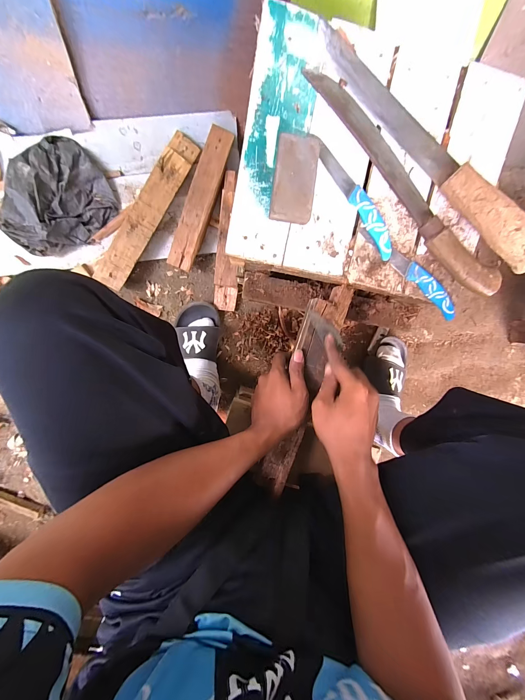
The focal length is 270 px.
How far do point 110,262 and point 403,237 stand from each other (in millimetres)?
576

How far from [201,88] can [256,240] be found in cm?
45.0

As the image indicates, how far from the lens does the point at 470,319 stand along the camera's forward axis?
30.15 inches

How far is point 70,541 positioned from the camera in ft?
0.676

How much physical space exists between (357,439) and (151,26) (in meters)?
0.753

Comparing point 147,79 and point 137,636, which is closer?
point 137,636

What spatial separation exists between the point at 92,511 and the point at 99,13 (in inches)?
29.65

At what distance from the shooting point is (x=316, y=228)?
1.164ft

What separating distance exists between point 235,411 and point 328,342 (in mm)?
201

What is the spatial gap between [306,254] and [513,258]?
0.256m

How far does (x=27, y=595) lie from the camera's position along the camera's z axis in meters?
0.165

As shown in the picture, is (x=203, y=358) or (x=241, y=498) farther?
(x=203, y=358)

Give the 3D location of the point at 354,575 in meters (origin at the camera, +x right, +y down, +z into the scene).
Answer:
(0.100, 0.245, 0.299)

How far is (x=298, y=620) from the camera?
0.973 feet

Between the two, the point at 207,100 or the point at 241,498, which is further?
the point at 207,100

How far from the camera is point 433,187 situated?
36.0 cm

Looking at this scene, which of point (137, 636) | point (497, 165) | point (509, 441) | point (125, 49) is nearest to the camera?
point (137, 636)

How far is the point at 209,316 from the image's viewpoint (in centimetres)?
68.5

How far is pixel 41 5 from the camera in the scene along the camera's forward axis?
0.442 meters

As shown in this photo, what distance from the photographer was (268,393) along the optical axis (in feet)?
1.300

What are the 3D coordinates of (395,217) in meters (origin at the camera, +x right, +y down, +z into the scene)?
(0.176, -0.175, 0.362)

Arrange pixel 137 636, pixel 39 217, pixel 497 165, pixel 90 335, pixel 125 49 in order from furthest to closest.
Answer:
pixel 39 217
pixel 125 49
pixel 497 165
pixel 137 636
pixel 90 335

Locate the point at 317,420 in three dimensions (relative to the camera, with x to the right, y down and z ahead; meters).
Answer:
(0.070, 0.089, 0.346)
